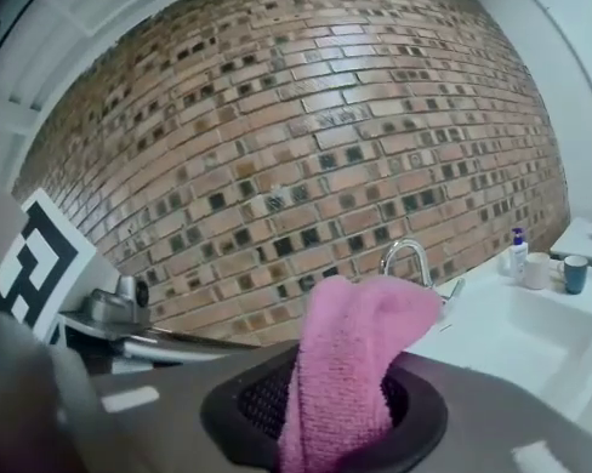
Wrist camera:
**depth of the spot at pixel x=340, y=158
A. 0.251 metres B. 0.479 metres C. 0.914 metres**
B

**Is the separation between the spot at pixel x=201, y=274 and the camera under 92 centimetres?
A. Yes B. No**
A

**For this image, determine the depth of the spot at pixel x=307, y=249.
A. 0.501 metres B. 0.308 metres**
A

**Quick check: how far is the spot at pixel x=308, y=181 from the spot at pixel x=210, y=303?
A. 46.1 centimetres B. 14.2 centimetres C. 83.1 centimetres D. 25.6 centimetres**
A

